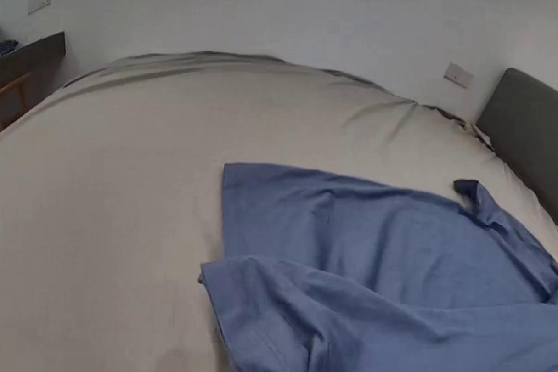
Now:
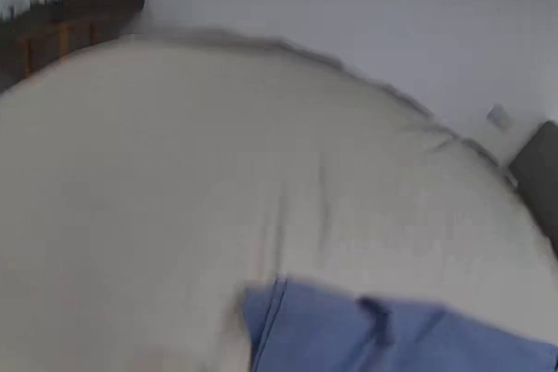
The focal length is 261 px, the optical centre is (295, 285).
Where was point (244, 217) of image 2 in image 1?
[175, 311]
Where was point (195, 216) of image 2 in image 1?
[123, 324]
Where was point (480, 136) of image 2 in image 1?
[440, 99]
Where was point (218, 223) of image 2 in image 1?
[148, 328]
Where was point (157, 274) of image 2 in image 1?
out of view
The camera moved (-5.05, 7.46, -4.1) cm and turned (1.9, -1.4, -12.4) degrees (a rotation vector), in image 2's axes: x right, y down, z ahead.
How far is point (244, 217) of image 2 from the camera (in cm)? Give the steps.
Same point in image 1: (175, 311)
Lens distortion: too large to triangulate
Depth by eye ≈ 25.1 cm
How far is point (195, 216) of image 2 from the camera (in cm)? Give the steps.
Same point in image 1: (123, 324)
Lens distortion: too large to triangulate
Depth by eye ≈ 23.4 cm
